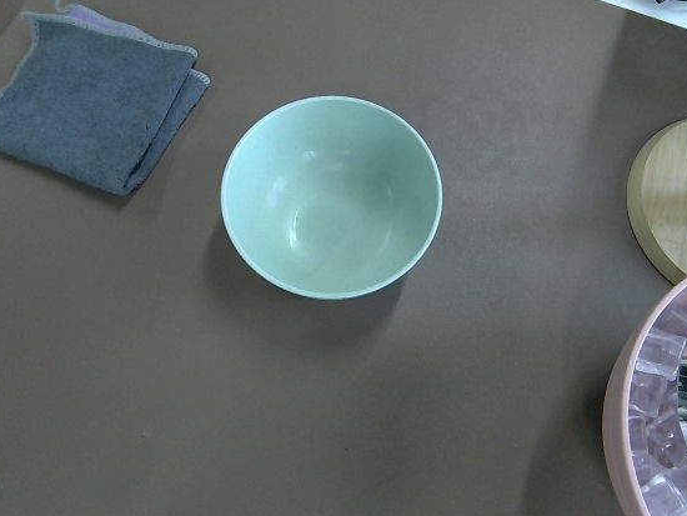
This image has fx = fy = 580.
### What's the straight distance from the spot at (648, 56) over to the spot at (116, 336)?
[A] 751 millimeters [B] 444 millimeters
B

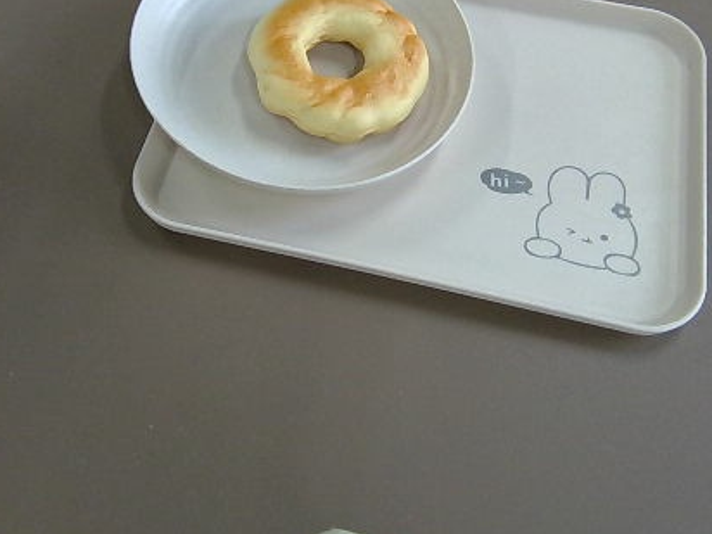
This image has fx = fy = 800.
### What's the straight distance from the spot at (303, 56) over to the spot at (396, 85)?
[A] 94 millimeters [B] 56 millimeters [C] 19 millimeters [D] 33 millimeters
B

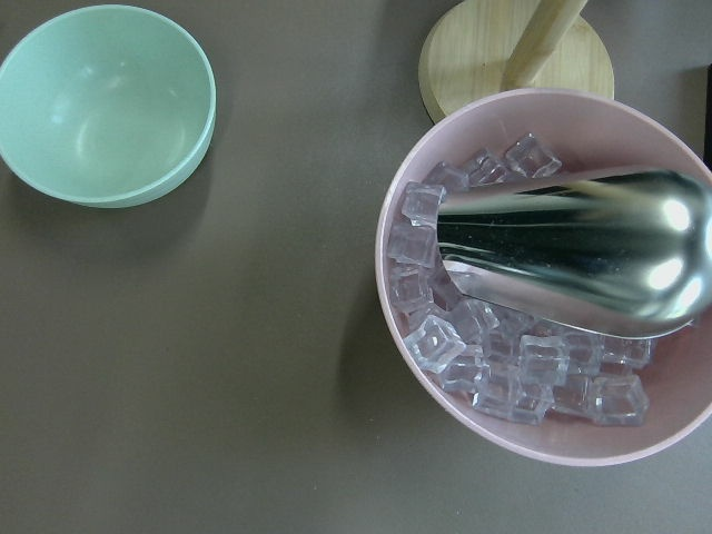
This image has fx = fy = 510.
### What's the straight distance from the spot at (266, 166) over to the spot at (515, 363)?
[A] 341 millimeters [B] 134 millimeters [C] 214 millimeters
C

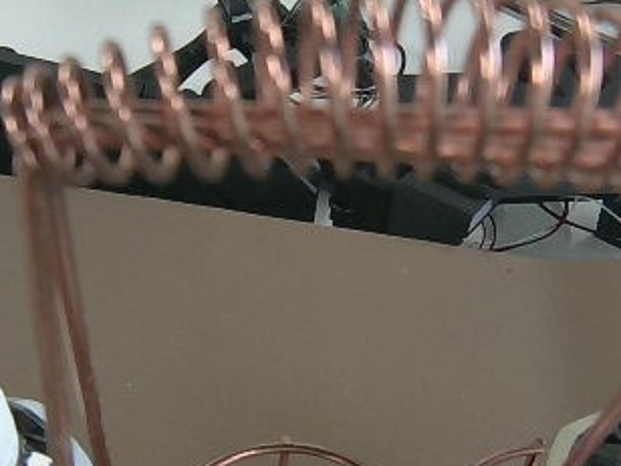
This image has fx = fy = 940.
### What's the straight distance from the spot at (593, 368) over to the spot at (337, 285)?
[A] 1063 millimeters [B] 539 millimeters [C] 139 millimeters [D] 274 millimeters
C

